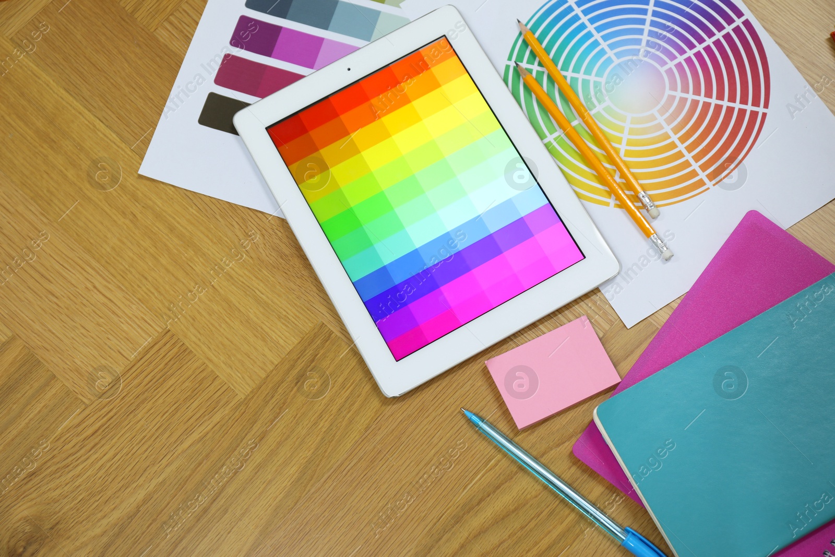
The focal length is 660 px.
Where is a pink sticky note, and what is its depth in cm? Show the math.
Position in the image: (552, 372)
Opposite edges: (502, 394), (605, 351)
Apparent span = √((605 - 502)² + (394 - 351)²) = 112 px
Actual span ≈ 7.9 cm
Distance from the camera = focal length · actual span / apparent span = 660 · 7.9 / 112 = 46.6 cm
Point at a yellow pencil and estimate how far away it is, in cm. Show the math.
Position in the image: (588, 119)
Opposite edges: (517, 19), (656, 216)
Apparent span = √((656 - 517)² + (216 - 19)²) = 241 px
Actual span ≈ 17.7 cm
Distance from the camera = focal length · actual span / apparent span = 660 · 17.7 / 241 = 48.5 cm
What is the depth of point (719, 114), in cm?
48.8
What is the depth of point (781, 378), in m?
0.44
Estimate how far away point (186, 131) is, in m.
0.49
